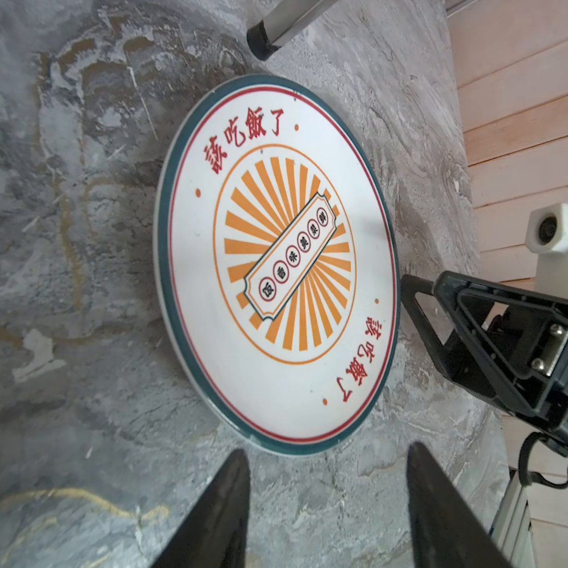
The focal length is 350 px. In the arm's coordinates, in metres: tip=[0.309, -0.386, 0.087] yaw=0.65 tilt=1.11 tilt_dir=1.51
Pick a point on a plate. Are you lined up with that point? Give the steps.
Plate: at (277, 255)
Going straight down, the gripper lands at: (186, 433)
Error right in the picture ~ 0.038 m
Error up in the picture ~ 0.075 m
Picture right, in the arm's axes = (cos(yaw), sin(yaw)) = (cos(0.65), sin(0.65)) = (0.796, 0.605)
Picture up, in the arm's axes = (-sin(yaw), cos(yaw)) = (-0.605, 0.796)
Move = error right * picture right + error up * picture up = 0.038 * (0.796, 0.605) + 0.075 * (-0.605, 0.796) = (-0.015, 0.083) m
Goal = tip + move = (0.309, -0.386) + (-0.015, 0.083) = (0.294, -0.303) m
Length of the move = sqrt((-0.015)**2 + 0.083**2) = 0.084 m
Lined up (within 0.02 m)? 0.084 >= 0.02, so no
